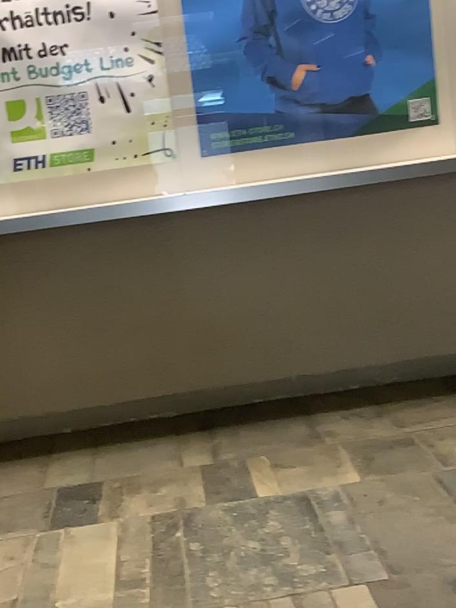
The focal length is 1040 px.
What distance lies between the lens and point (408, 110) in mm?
3549

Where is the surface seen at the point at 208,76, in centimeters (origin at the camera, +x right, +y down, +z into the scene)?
(-7, -76, 347)

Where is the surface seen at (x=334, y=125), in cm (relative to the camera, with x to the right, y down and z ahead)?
(37, -61, 354)

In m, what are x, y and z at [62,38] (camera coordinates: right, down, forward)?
(-0.55, -0.88, 3.40)

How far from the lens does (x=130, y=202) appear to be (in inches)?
135

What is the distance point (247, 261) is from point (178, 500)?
105cm

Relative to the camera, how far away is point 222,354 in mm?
3689

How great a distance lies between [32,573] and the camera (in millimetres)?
2508

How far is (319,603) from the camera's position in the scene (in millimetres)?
2187

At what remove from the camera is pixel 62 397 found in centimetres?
366

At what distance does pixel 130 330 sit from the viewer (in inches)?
143

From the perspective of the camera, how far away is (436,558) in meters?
2.31

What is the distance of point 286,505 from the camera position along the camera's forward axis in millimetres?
2748
